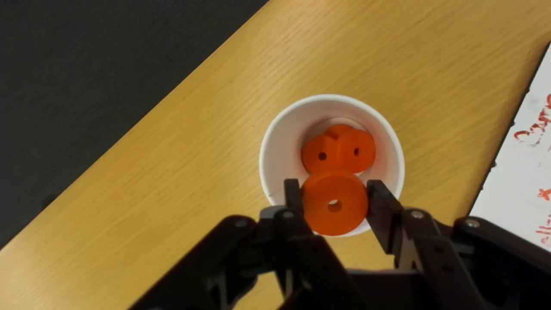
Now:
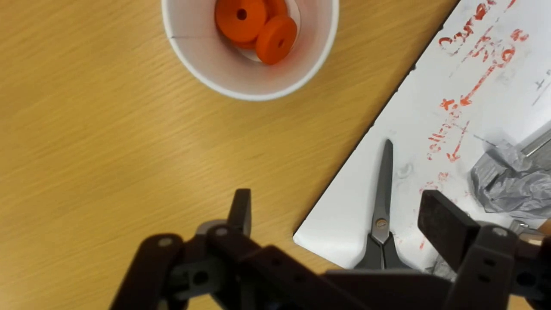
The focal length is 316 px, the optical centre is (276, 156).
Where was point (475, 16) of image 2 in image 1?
[547, 106]
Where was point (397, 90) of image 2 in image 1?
[482, 188]
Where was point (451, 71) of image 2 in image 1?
[539, 161]
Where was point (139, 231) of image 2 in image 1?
out of view
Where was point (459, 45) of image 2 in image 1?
[540, 135]
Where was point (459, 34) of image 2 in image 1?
[535, 125]
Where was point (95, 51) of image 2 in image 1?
[206, 194]
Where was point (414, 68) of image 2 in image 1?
[494, 164]
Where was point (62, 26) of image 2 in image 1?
[183, 180]
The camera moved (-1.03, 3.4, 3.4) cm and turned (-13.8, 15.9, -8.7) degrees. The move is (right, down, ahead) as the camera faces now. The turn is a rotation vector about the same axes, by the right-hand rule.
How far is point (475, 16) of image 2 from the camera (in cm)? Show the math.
Same point in image 1: (547, 106)
Lens distortion: small
Corrected for the turn = (547, 106) rotated by (13.8, -15.9, 8.7) degrees = (439, 71)
Parallax in y = 71 - 16 = 55 px
Pixels from centre = 71 - 156 = -85 px
Depth = (focal length × move down - pixels from centre × move ahead) / parallax = (316 × 3.4 - (-85) × 3.4) / 55 = (1074.4 - (-289)) / 55 = 1363.4 / 55 = 24.8 cm
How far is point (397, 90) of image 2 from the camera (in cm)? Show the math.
Same point in image 1: (482, 188)
Lens distortion: small
Corrected for the turn = (482, 188) rotated by (13.8, -15.9, 8.7) degrees = (373, 133)
Parallax in y = 133 - 90 = 43 px
Pixels from centre = 133 - 156 = -23 px
Depth = (focal length × move down - pixels from centre × move ahead) / parallax = (316 × 3.4 - (-23) × 3.4) / 43 = (1074.4 - (-78.2)) / 43 = 1152.6 / 43 = 26.8 cm
